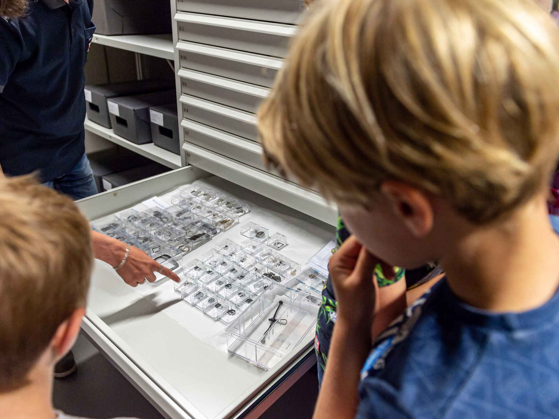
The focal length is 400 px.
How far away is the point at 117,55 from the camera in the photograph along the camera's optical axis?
2.00 meters

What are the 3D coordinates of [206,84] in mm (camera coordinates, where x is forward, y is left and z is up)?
(1257, 234, 400)

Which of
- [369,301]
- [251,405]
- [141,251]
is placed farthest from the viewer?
[141,251]

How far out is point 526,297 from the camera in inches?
12.8

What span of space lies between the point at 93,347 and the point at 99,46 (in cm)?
142

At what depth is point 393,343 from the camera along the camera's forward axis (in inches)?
15.0

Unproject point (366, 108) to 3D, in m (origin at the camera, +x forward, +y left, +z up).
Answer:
(0.26, -0.06, 0.07)

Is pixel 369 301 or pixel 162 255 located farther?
pixel 162 255

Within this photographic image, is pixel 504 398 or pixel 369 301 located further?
pixel 369 301

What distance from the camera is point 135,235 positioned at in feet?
3.94

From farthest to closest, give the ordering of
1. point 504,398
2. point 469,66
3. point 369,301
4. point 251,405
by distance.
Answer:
point 251,405 → point 369,301 → point 504,398 → point 469,66

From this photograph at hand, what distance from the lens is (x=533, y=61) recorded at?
245 millimetres

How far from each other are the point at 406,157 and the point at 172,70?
1982mm

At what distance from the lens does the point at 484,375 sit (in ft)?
1.02

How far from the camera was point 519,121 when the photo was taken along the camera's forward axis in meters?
0.25

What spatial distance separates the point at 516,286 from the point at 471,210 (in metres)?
0.10

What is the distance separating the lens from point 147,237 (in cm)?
120

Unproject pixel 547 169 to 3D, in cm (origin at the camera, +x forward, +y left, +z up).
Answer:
(28, -19, 3)

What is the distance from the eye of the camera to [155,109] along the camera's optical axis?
1.53m

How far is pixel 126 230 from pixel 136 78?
3.97 feet

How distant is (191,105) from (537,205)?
117cm

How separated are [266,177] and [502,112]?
38.2 inches

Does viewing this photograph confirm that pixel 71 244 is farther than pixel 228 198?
No
